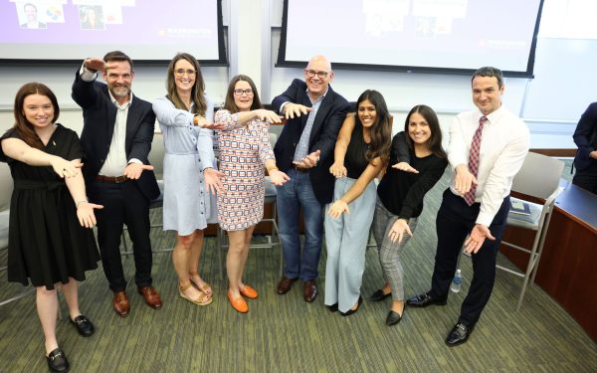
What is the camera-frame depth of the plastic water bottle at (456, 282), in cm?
287.1
